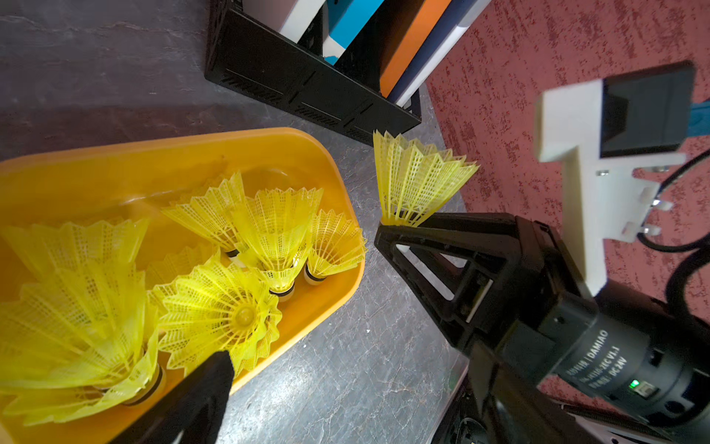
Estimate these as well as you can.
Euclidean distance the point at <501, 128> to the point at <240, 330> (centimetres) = 61
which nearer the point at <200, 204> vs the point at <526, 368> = point at <526, 368>
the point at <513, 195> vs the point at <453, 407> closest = point at <453, 407>
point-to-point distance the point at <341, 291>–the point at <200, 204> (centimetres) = 14
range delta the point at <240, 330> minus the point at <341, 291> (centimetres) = -7
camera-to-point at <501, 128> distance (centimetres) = 55
